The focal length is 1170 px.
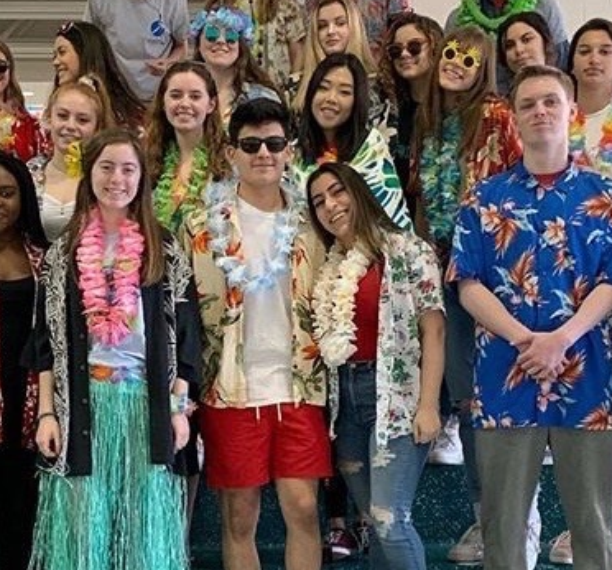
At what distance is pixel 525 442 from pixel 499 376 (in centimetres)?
17

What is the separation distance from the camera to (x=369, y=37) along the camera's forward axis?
4156 mm

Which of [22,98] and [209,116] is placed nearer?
[209,116]

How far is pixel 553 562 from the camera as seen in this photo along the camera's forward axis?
3317mm

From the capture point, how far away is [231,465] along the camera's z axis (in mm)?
2959

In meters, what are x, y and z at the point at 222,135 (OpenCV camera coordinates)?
(-0.24, -0.42, 3.37)

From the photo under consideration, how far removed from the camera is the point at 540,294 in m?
2.94

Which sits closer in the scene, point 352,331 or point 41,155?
point 352,331

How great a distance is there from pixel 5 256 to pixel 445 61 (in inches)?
54.3

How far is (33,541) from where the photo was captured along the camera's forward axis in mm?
2873

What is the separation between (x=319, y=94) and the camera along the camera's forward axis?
10.9ft

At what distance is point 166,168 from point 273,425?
33.8 inches

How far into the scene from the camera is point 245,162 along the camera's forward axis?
307 centimetres

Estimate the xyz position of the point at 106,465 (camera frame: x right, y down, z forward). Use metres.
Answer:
(-0.49, 0.44, 2.86)

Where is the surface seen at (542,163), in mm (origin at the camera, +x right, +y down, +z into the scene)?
(583, -297, 3000)

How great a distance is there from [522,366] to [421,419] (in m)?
0.27

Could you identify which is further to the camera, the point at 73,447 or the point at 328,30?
the point at 328,30

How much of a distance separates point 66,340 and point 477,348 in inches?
41.0

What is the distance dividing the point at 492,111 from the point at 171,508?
1433 mm

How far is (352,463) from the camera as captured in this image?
3.00m

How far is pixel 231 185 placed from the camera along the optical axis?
125 inches

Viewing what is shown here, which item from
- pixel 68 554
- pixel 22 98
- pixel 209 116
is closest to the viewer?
pixel 68 554

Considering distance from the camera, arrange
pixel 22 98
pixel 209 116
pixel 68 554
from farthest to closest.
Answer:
pixel 22 98 → pixel 209 116 → pixel 68 554
